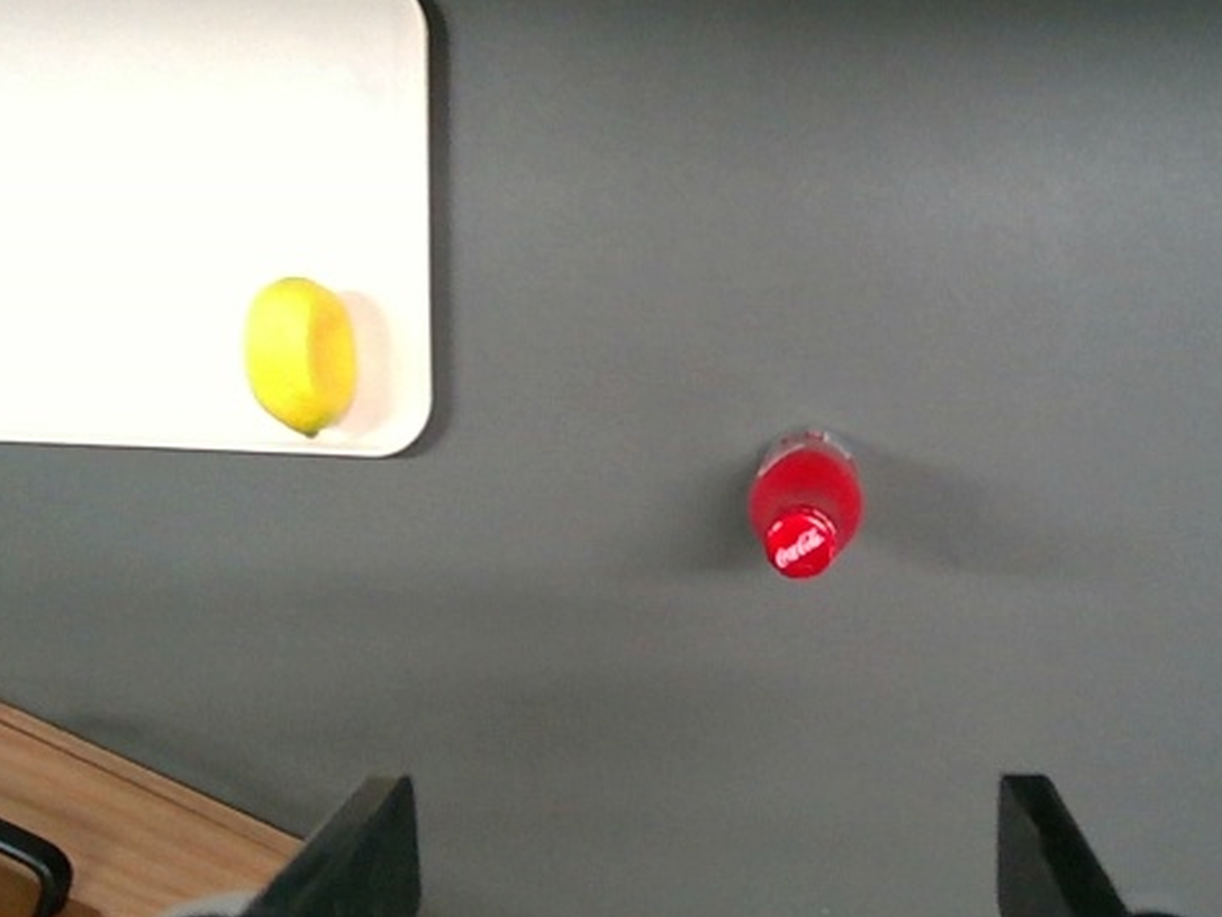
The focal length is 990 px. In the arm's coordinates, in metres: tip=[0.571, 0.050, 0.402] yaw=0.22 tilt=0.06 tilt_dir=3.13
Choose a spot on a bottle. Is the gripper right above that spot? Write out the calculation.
Bottle: at (807, 504)
Going straight down, the gripper lands at: (773, 519)
Gap right in the picture ≈ 0.014 m
Gap up in the picture ≈ 0.004 m
Picture right, in the arm's axes = (cos(yaw), sin(yaw)) = (cos(0.22), sin(0.22)) = (0.976, 0.218)
Picture up, in the arm's axes = (-sin(yaw), cos(yaw)) = (-0.218, 0.976)
Move = gap right * picture right + gap up * picture up = 0.014 * (0.976, 0.218) + 0.004 * (-0.218, 0.976) = (0.013, 0.007) m
New position = tip + move = (0.571, 0.050) + (0.013, 0.007) = (0.584, 0.057) m
Length of the move = sqrt(0.013^2 + 0.007^2) = 0.015 m
Lined up (within 0.02 m)? 0.015 < 0.02, so yes
